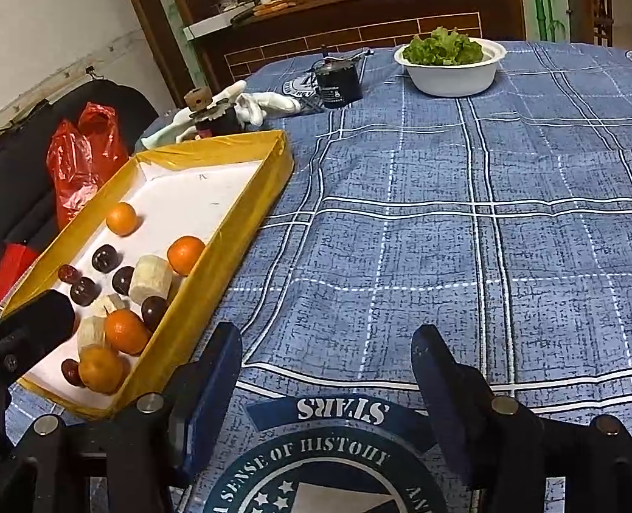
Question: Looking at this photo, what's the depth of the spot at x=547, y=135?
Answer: about 31.2 cm

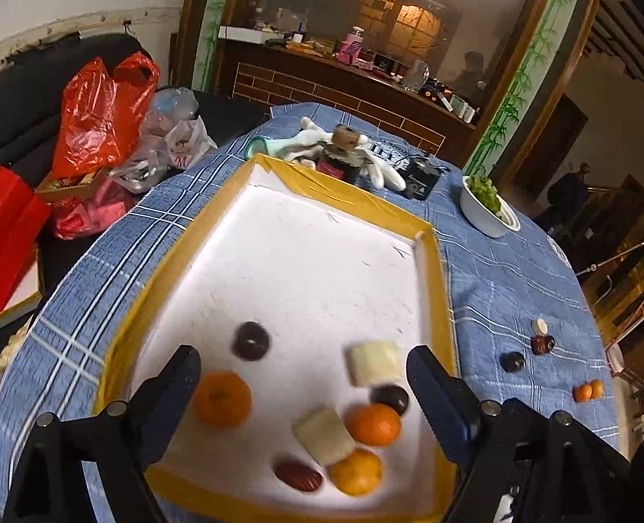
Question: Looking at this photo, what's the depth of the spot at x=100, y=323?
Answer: about 15.4 cm

